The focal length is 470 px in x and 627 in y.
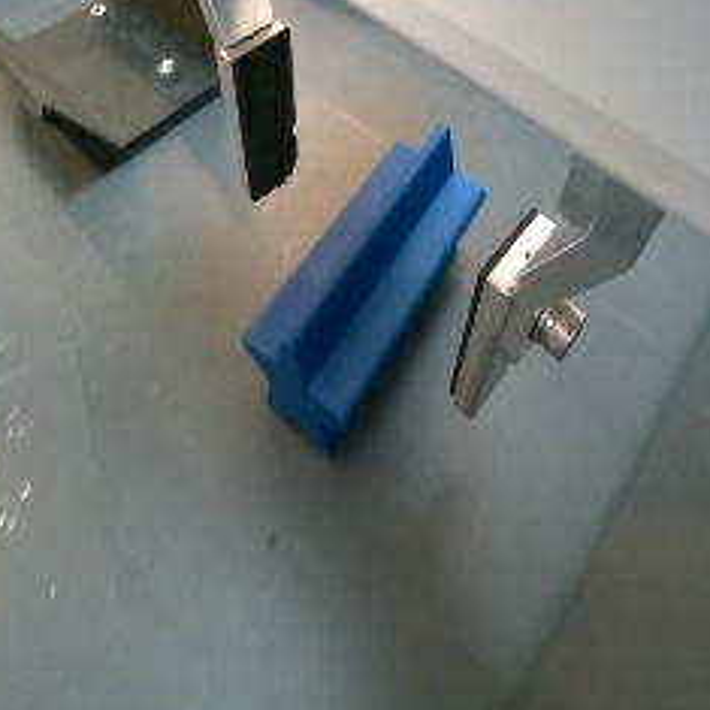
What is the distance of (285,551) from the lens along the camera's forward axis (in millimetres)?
153

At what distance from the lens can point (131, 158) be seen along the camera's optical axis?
0.243 meters

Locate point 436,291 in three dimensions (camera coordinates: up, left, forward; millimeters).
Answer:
(21, -35, 205)

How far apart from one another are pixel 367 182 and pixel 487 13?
12.2cm

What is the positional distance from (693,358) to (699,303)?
0.030 metres

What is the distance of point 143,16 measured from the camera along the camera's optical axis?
0.295m

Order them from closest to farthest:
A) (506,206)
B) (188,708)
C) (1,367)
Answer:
(188,708), (1,367), (506,206)

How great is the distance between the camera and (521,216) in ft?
0.743

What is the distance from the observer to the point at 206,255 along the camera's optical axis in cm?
21.2

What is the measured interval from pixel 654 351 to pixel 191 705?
0.634ft

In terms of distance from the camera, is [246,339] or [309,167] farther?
[309,167]

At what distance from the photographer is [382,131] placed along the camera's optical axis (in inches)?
10.07

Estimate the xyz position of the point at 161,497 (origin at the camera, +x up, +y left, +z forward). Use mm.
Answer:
(-37, 67, 161)

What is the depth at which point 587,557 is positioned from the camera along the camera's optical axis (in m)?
0.155

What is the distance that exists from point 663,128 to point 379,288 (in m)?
0.112

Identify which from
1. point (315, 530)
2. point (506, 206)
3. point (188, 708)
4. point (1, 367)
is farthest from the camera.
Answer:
point (506, 206)

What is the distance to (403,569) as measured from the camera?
0.151 meters

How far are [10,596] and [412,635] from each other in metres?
0.127

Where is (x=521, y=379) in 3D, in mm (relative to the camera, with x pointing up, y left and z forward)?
(-7, -64, 185)

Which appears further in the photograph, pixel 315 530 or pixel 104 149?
pixel 104 149

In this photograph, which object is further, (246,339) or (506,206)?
(506,206)

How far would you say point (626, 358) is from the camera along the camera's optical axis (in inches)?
7.49

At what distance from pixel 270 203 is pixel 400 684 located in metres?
0.166
